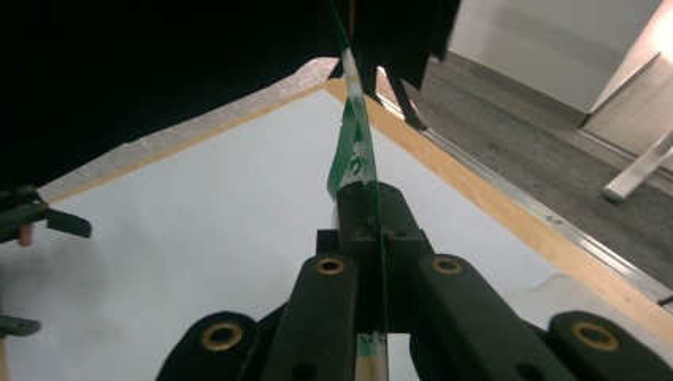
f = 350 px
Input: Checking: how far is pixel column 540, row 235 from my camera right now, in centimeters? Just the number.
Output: 42.3
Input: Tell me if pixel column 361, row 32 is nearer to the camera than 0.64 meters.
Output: No
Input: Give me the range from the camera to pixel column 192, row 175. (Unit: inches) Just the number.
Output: 18.6
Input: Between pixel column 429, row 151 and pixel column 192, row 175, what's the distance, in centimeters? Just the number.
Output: 34.2
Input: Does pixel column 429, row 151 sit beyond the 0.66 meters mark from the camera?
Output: No
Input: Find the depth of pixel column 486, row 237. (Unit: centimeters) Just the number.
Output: 40.5
